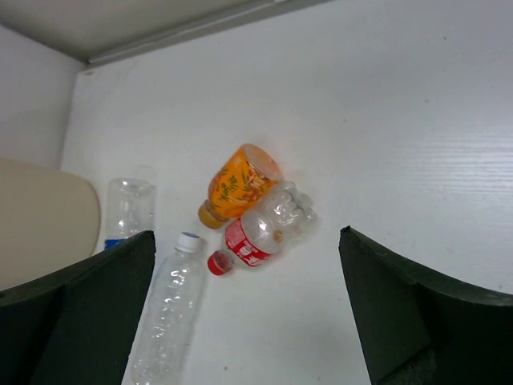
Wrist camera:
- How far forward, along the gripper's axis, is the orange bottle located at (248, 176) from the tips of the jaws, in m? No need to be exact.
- 0.17 m
